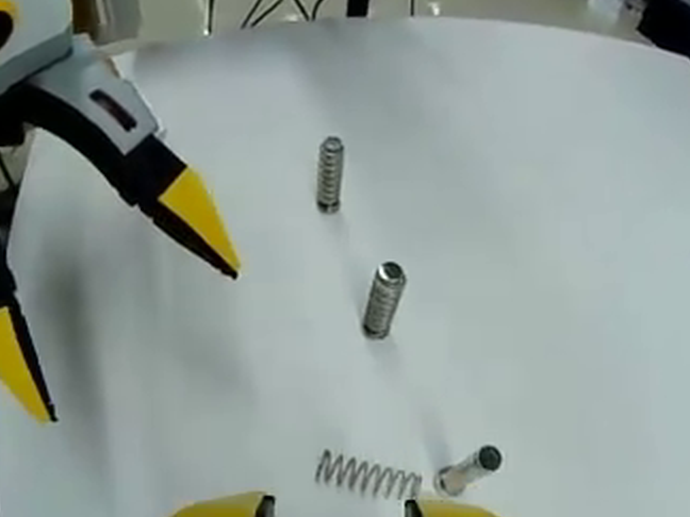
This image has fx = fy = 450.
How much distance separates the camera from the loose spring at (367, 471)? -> Looks like 209 mm.
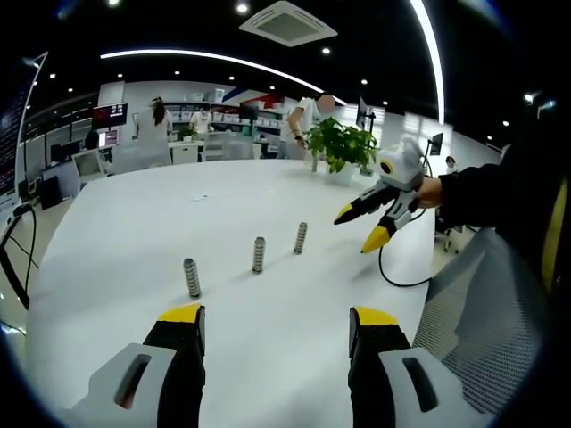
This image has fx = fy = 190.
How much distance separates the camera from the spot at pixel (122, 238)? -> Looks like 280 mm.
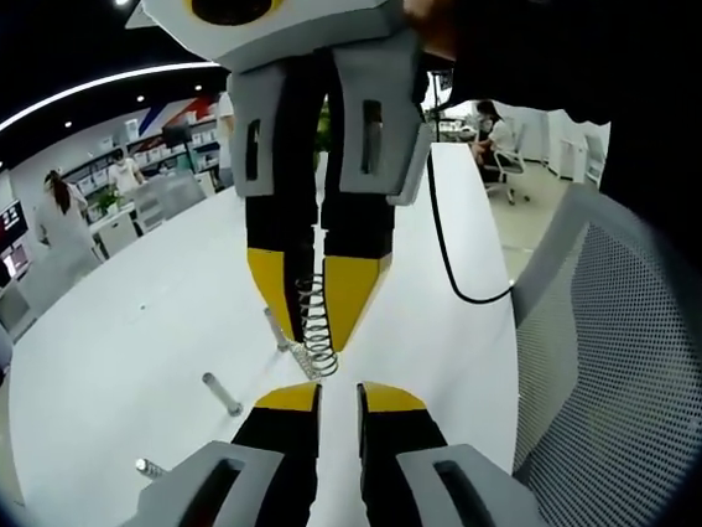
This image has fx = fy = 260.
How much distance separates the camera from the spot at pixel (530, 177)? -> Looks like 3436 mm.
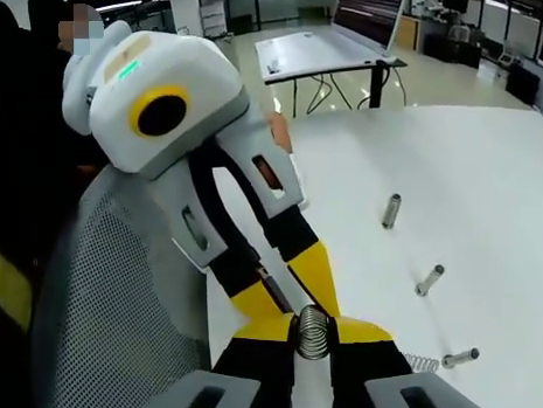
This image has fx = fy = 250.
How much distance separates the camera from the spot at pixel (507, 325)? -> Looks like 169 mm.
